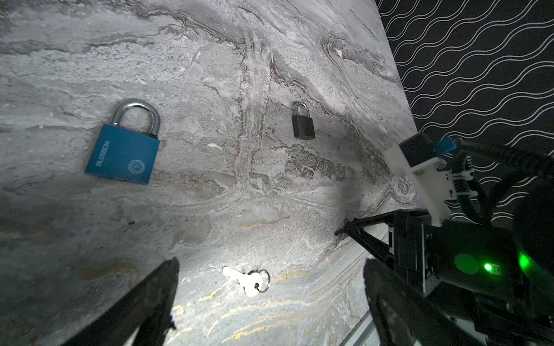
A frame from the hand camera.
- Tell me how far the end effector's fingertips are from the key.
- 4.2 inches
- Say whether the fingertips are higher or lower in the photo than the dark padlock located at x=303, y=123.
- lower
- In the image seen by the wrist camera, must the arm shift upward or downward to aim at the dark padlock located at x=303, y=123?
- up
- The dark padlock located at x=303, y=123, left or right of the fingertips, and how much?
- right: 1.8 inches
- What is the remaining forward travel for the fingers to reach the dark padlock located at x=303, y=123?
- 7.8 inches
